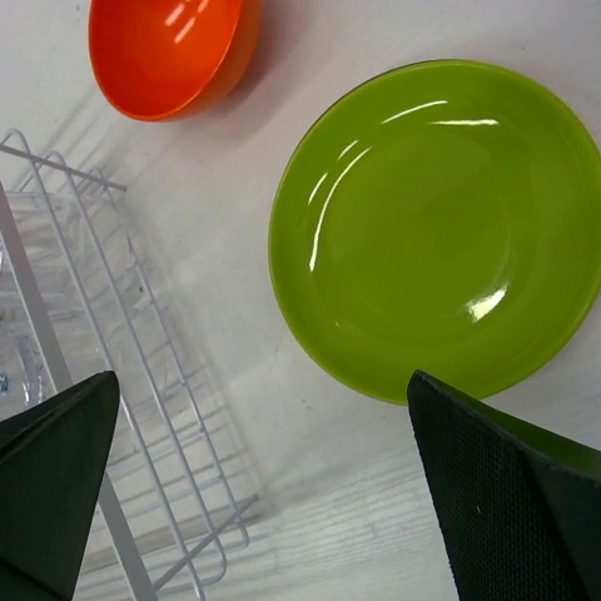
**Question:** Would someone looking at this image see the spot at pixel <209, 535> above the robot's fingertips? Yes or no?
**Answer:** No.

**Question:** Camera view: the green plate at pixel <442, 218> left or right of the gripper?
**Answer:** right

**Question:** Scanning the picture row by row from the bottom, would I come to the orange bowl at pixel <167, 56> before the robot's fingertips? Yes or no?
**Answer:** No.

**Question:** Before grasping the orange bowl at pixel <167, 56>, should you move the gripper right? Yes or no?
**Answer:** No.

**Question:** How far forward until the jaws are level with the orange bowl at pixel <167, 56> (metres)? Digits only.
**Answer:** 0.22

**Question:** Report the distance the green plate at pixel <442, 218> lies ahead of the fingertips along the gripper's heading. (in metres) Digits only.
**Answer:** 0.10

